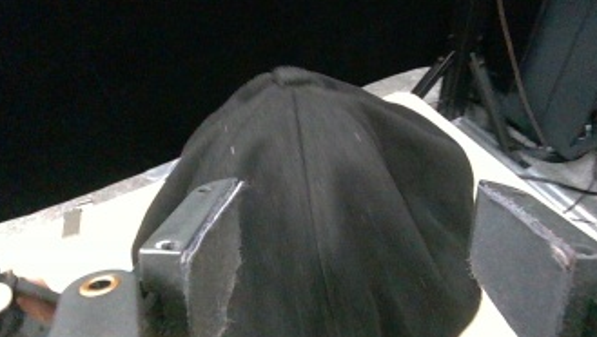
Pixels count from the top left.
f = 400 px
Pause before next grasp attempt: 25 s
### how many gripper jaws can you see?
Two gripper jaws are visible.

### What's the range from the camera to the point at (135, 8)? Answer in inches.
approximately 36.6 inches

### Compare the depth of the spot at (587, 48) and the point at (69, 35). Which is farther?
the spot at (587, 48)

### How far does the point at (565, 44) lie from the point of view of this shot? Answer in inches.
approximately 44.8 inches

### Could you estimate how far the point at (35, 93) is from the camera? Answer in inches.
approximately 37.0 inches

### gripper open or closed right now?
The gripper is open.

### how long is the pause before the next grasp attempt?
The pause is 25 s.

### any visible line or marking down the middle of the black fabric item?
Yes, a seam runs down it from the top.

